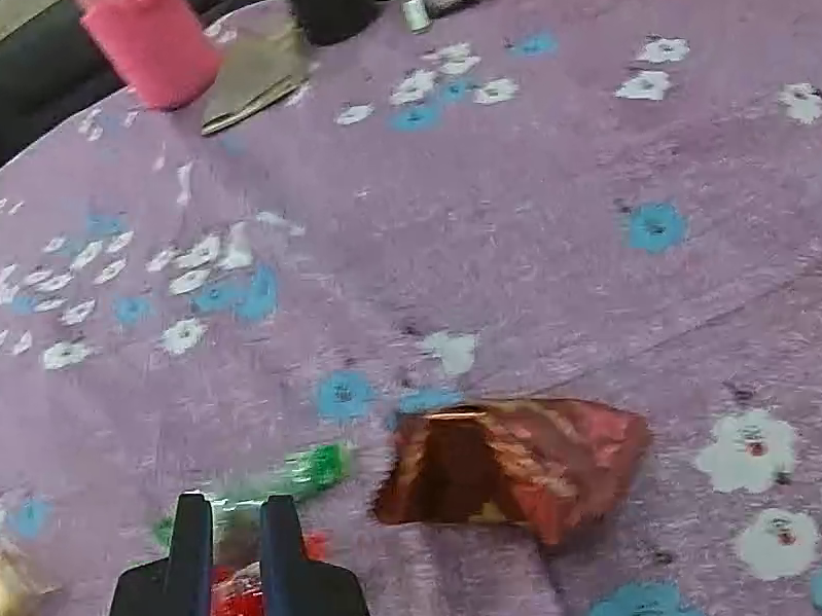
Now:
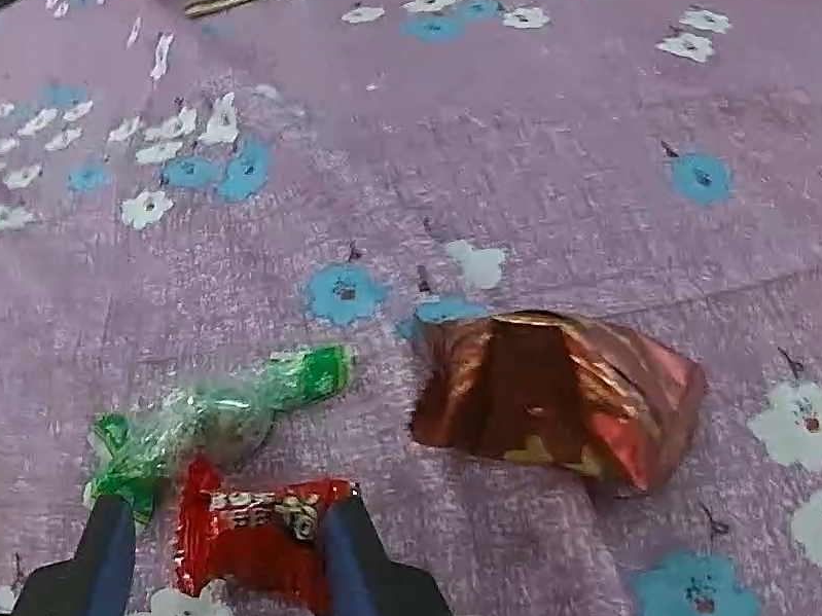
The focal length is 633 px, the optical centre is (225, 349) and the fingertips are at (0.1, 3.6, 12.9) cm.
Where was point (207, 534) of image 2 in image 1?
[237, 607]
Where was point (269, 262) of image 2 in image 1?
[283, 375]
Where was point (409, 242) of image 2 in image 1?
[391, 345]
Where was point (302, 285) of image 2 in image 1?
[311, 392]
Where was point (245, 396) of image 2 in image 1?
[263, 494]
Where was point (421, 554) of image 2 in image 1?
[407, 608]
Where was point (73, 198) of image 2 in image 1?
[123, 330]
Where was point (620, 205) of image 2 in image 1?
[580, 271]
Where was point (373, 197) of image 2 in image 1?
[364, 306]
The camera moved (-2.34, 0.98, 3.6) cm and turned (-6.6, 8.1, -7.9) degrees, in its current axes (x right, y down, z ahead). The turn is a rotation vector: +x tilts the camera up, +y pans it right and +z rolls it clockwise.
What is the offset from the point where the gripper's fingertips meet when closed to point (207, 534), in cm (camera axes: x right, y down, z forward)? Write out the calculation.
Same point in image 1: (237, 607)
Lens distortion: small
With the camera's turn undone = (237, 607) rotated by (6.6, -8.1, 7.9) degrees = (119, 521)
Shift in x = 119 - 207 = -88 px
Pixels from centre = 119 - 225 = -106 px
Depth = (focal length · move right - pixels from centre · move ahead) / shift = (633 · (-2.34) - (-106) · 3.6) / (-88) = (-1481.22 - (-381.6)) / (-88) = -1099.62 / (-88) = 12.5 cm
Right of the camera ≈ -0.4 cm
Down from the camera ≈ 3.8 cm
From the fingertips = (right, down, depth) - fingertips = (-0.4, 3.8, 12.5) - (0.1, 3.6, 12.9) = (-0.5, 0.2, -0.4) cm
Is that point where the fingertips would close? yes
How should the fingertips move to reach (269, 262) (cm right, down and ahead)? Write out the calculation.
Same point in image 1: (283, 375)
Lens distortion: small
With the camera's turn undone = (283, 375) rotated by (6.6, -8.1, 7.9) degrees = (194, 304)
Shift in x = 194 - 269 = -75 px
Pixels from centre = 194 - 225 = -31 px
Depth = (focal length · move right - pixels from centre · move ahead) / shift = (633 · (-2.34) - (-31) · 3.6) / (-75) = (-1481.22 - (-111.6)) / (-75) = -1369.62 / (-75) = 18.3 cm
Right of the camera = (x - centre x) · depth / focal length = (269 - 225) · 18.3 / 633 = 1.3 cm
Down from the camera = (y - centre y) · depth / focal length = (262 - 349) · 18.3 / 633 = -2.5 cm
From the fingertips = (right, down, depth) - fingertips = (1.3, -2.5, 18.3) - (0.1, 3.6, 12.9) = (1.2, -6.1, 5.4) cm
Is that point where the fingertips would close? no
